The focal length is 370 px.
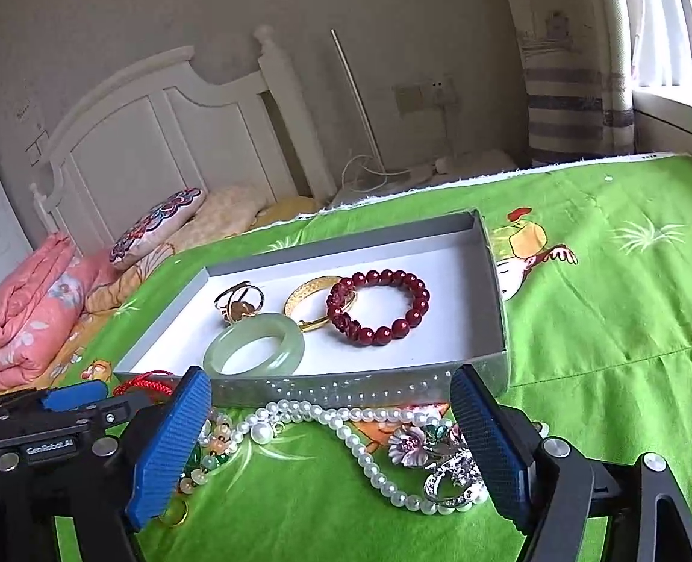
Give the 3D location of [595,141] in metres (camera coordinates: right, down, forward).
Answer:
(0.519, -0.285, 0.603)

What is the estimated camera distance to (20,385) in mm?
746

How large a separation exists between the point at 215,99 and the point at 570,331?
46.11 inches

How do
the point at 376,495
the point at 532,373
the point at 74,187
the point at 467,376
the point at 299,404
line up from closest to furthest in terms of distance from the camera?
the point at 467,376, the point at 376,495, the point at 532,373, the point at 299,404, the point at 74,187

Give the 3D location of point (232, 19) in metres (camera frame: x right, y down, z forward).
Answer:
(-0.346, -0.815, 0.907)

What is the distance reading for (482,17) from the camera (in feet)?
2.600

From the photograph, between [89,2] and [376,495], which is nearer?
[376,495]

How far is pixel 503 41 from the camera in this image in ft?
2.684

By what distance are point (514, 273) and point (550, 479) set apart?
217mm

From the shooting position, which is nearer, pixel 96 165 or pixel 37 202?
pixel 96 165

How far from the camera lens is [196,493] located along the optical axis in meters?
0.178

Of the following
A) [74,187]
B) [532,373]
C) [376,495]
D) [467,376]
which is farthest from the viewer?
[74,187]

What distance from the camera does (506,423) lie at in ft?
0.264

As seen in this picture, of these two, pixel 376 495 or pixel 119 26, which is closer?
pixel 376 495

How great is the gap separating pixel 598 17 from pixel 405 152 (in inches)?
29.10

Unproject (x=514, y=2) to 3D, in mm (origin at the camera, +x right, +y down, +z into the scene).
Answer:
(377, -606, 582)

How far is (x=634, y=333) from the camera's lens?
0.545 ft

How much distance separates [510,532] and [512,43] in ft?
3.658

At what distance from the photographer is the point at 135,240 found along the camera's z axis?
921mm

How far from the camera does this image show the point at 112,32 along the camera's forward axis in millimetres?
953

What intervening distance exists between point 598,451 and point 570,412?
2.8 centimetres

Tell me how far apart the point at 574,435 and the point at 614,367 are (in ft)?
0.157

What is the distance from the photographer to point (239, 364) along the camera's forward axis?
269mm
